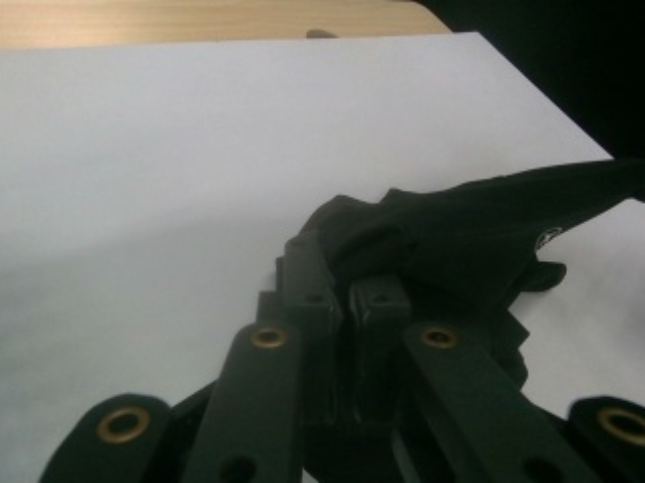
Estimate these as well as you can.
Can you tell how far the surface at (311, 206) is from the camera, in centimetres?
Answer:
29.4 centimetres
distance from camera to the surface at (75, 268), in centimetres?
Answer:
20.3 centimetres
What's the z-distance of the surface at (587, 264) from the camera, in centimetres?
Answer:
39.1 centimetres
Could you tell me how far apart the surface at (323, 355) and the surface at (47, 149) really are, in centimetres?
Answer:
22.9 centimetres
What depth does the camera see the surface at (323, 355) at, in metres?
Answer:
0.082 metres
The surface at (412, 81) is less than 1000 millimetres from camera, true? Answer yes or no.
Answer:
Yes
